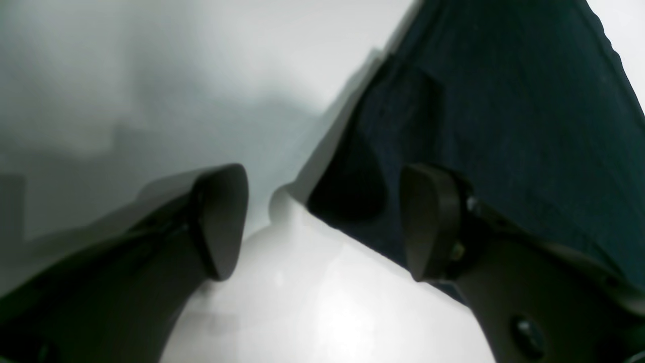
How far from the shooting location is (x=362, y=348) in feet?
0.492

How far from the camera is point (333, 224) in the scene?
0.479ft

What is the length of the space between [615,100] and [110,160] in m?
0.416

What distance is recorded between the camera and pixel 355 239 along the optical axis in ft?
0.495

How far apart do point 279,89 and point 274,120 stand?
0.049ft

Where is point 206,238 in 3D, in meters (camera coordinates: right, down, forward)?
(-0.034, 0.015, 0.077)

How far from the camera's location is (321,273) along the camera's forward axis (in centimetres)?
14.3

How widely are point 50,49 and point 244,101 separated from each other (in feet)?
0.223

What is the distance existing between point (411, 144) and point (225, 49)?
0.112 m

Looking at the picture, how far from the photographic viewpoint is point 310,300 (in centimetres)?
14.0

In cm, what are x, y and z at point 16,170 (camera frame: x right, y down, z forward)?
(-10.8, -0.5, 9.2)

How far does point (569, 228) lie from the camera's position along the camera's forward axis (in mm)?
230

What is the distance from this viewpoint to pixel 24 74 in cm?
9.2

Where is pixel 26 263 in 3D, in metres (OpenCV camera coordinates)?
(-0.107, 0.028, 0.095)

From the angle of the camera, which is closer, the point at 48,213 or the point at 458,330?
the point at 48,213

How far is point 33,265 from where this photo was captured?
0.096 meters

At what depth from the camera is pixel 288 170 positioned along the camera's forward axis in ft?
0.448

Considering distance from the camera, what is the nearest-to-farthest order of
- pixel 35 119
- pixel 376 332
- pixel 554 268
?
1. pixel 554 268
2. pixel 35 119
3. pixel 376 332

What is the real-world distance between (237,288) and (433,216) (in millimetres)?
95

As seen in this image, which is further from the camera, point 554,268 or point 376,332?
point 376,332

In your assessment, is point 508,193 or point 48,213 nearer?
point 48,213

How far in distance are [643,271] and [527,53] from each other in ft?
0.809

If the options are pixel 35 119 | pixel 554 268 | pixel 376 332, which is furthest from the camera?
pixel 376 332
